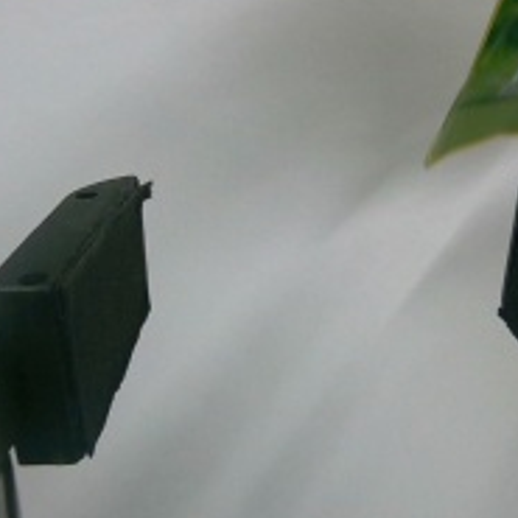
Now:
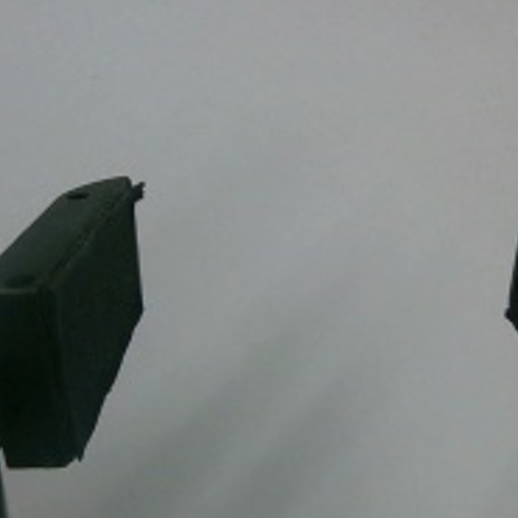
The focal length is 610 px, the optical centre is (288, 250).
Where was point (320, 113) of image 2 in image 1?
[237, 186]
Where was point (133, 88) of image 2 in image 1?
[24, 182]
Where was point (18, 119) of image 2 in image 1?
out of view
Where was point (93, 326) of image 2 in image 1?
on the gripper
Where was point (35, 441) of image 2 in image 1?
on the gripper
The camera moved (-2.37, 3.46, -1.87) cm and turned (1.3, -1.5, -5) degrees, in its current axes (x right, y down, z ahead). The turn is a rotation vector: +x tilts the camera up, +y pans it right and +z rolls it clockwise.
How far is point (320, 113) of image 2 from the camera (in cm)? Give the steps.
In image 1: (237, 186)
Lens distortion: small
Without the rotation = (237, 186) rotated by (-1.3, 1.5, 5) degrees = (258, 197)
Disparity in y = 197 - 113 = 84 px
Pixels from centre = 197 - 250 = -53 px
Depth = (focal length * move down - pixels from centre * move ahead) / disparity = (610 * 3.46 - (-53) * (-1.87)) / 84 = (2110.6 - 99.11) / 84 = 2011.49 / 84 = 23.9 cm
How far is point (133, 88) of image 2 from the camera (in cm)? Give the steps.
In image 1: (24, 182)
Lens distortion: small
Without the rotation = (24, 182) rotated by (-1.3, 1.5, 5) degrees = (50, 175)
Disparity in y = 175 - 88 = 87 px
Pixels from centre = 175 - 250 = -75 px
Depth = (focal length * move down - pixels from centre * move ahead) / disparity = (610 * 3.46 - (-75) * (-1.87)) / 87 = (2110.6 - 140.25) / 87 = 1970.35 / 87 = 22.6 cm
